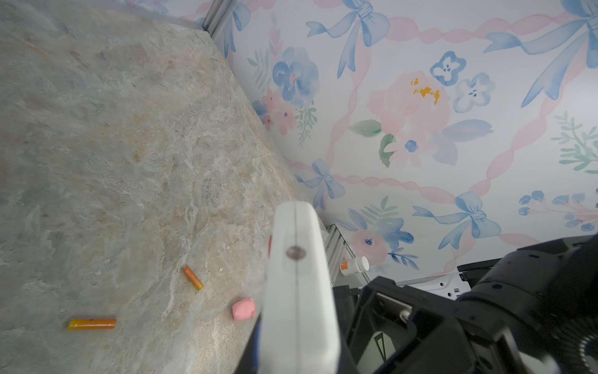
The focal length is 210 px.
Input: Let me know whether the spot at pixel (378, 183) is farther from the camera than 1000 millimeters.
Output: No
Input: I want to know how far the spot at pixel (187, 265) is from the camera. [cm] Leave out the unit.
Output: 35.4
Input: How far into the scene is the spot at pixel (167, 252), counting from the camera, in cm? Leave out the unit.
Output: 33.9
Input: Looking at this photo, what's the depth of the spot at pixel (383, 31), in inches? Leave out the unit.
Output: 19.2
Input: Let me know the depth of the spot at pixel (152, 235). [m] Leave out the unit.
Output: 0.332
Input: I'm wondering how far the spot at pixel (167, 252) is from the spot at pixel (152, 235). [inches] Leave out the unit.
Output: 1.4
